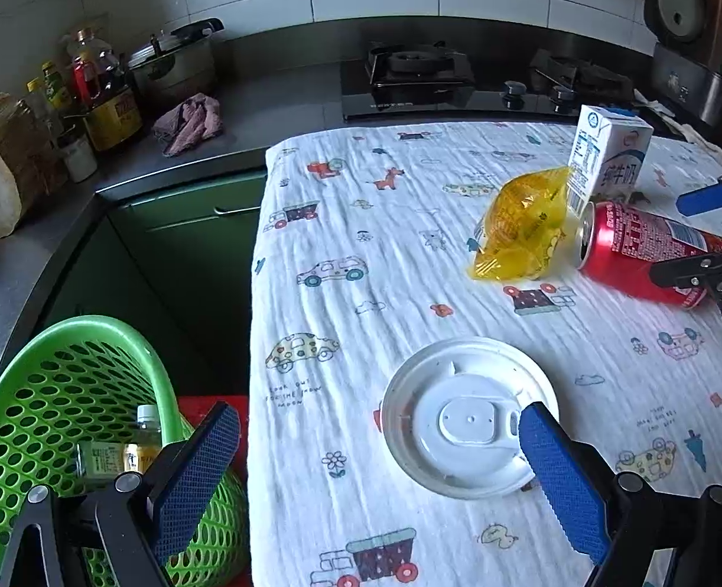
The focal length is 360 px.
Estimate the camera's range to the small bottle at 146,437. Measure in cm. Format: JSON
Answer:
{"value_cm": 28.0}
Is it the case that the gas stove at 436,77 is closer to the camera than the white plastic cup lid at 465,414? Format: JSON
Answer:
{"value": false}
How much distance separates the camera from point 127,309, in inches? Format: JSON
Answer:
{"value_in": 22.5}
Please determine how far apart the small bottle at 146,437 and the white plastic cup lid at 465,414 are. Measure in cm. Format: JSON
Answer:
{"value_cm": 28.4}
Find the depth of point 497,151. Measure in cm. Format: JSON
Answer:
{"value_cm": 39.4}
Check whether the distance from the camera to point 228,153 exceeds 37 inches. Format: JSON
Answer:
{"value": false}
